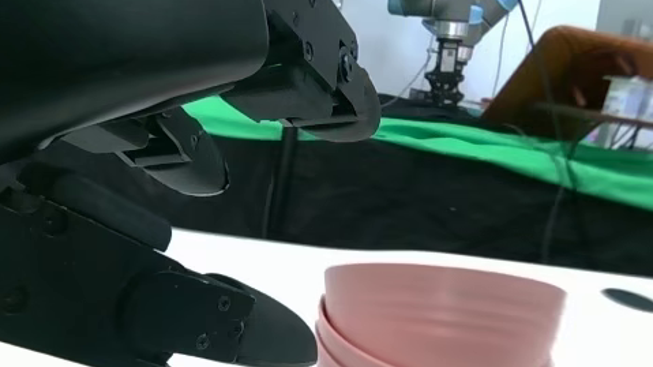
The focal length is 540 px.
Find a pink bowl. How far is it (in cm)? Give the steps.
Location: (460, 325)
Endpoints: (326, 309), (553, 336)
Apparent span = √((553 − 326)² + (336 − 309)²) = 229 px
Physical span ≈ 10.3 cm
Distance = focal length × physical span / apparent span = 540 × 10.3 / 229 = 24.3 cm
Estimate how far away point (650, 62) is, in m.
0.961
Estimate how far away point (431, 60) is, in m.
1.337
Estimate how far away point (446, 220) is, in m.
0.883
